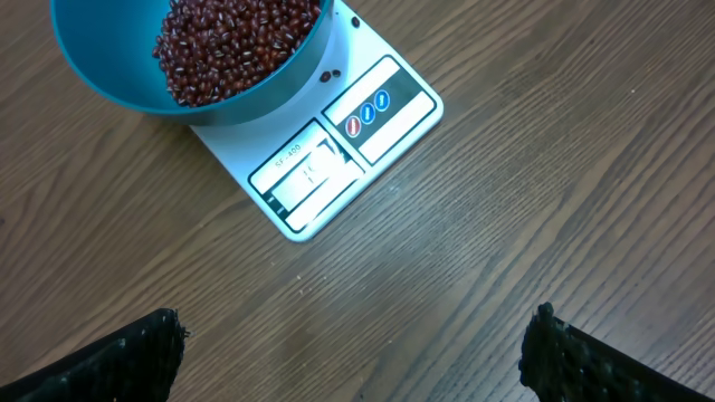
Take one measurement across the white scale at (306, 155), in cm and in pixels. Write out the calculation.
True size ≈ 15.2 cm
Edge pixels: (243, 189), (398, 53)
Apparent size = √((398 - 243)² + (189 - 53)²) = 206 px
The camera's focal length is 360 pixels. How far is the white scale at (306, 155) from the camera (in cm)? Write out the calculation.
Distance from the camera = focal length × true size / apparent size = 360 × 15.2 / 206 = 26.6 cm
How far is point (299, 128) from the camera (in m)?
0.266
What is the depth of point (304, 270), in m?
0.270
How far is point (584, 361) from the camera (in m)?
0.072
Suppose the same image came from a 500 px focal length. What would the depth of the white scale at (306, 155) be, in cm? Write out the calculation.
Distance from the camera = focal length × true size / apparent size = 500 × 15.2 / 206 = 36.9 cm
